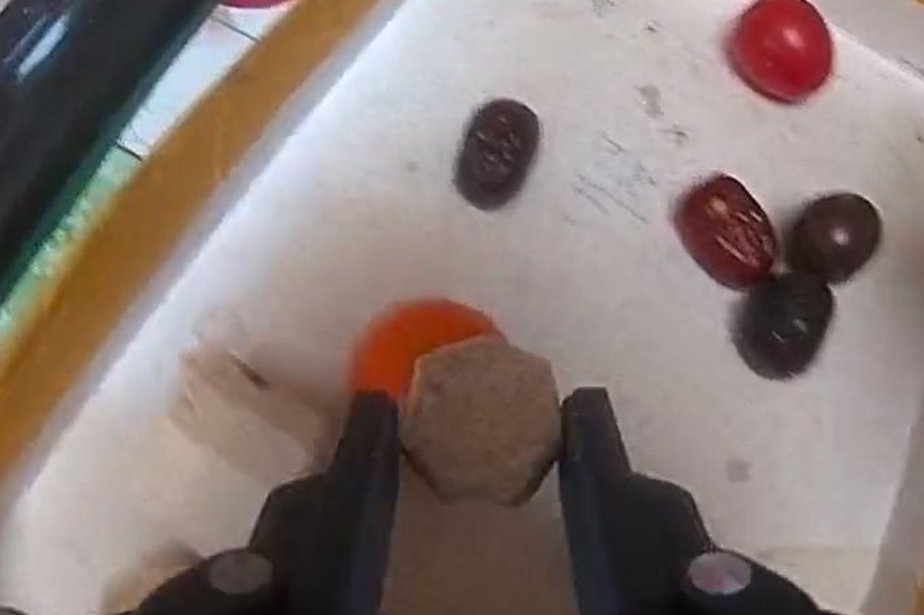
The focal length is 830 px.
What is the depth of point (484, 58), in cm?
22.7
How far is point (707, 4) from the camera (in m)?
0.25
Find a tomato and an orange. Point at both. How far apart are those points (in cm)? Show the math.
Tomato: pixel (781, 37), depth ≈ 22.2 cm
Orange: pixel (400, 329), depth ≈ 16.0 cm
Difference across the image ≈ 12.5 cm
Depth difference = 22.2 - 16.0 = 6.2 cm
Distance = sqrt(difference across the image^2 + depth difference^2) = sqrt(12.5^2 + 6.2^2) = 14.0 cm
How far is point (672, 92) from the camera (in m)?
0.23
